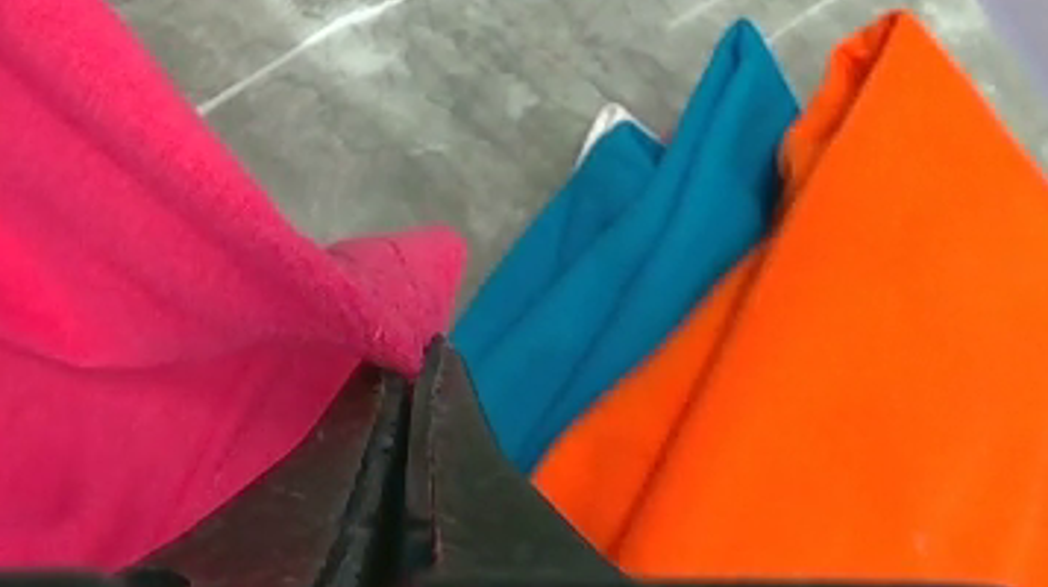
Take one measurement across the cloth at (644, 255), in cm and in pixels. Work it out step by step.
Real size ≈ 3.4 cm
Edges: (570, 181), (693, 304)
Apparent size = √((693 - 570)² + (304 - 181)²) = 174 px
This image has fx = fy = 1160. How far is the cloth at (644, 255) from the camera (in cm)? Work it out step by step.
Depth = focal length · real size / apparent size = 1160 · 3.4 / 174 = 22.7 cm
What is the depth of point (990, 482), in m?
0.229
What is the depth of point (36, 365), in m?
0.196
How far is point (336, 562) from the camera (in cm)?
8.0
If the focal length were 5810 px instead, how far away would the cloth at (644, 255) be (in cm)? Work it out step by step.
Depth = focal length · real size / apparent size = 5810 · 3.4 / 174 = 113.5 cm
